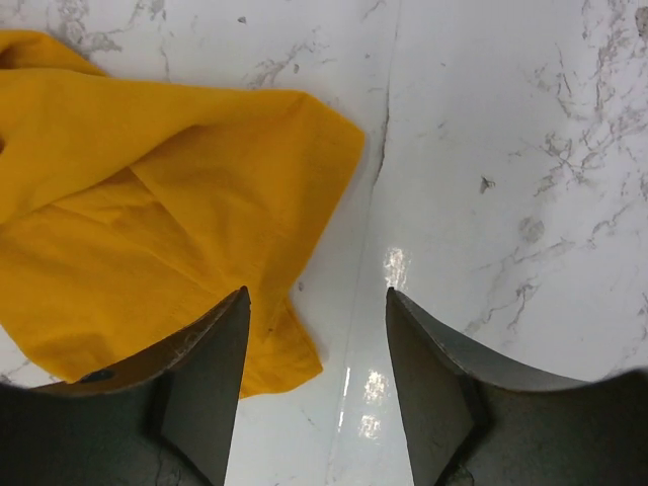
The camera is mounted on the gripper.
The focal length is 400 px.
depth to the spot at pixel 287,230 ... 0.174 meters.
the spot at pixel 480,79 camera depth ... 0.184 meters.
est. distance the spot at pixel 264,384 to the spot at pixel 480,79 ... 0.179 meters.
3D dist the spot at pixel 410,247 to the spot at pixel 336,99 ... 0.079 meters.
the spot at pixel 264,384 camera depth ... 0.196 meters.
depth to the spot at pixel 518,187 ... 0.190 meters.
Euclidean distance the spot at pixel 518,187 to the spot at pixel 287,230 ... 0.114 meters.
